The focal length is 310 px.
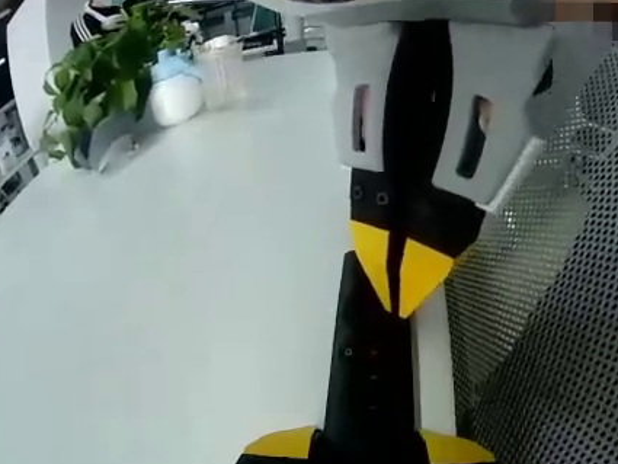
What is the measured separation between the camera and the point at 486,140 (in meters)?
0.082

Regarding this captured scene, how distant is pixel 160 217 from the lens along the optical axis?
275 mm

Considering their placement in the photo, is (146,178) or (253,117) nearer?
(146,178)

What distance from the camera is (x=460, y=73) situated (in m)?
0.076

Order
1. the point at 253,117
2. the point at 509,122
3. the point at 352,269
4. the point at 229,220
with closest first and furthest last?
the point at 509,122, the point at 352,269, the point at 229,220, the point at 253,117

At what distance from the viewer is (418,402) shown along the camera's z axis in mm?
106

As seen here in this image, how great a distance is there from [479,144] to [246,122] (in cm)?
40.6

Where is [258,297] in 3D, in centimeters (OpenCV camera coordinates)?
(-3.1, 3.9, 18.1)

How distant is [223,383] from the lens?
0.142 m

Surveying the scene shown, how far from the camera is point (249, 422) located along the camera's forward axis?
0.123m

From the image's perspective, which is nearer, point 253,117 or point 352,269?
point 352,269

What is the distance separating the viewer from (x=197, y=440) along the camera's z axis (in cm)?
11.9

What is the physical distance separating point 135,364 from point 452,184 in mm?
195

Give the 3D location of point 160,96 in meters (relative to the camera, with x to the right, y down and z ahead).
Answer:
(-0.290, -0.260, 0.495)

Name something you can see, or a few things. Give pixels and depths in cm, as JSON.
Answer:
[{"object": "remote", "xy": [367, 397], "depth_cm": 10.7}, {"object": "table", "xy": [151, 328], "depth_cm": 17.6}]

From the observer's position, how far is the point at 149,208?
0.965ft

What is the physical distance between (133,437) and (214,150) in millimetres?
331

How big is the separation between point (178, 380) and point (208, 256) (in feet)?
0.311
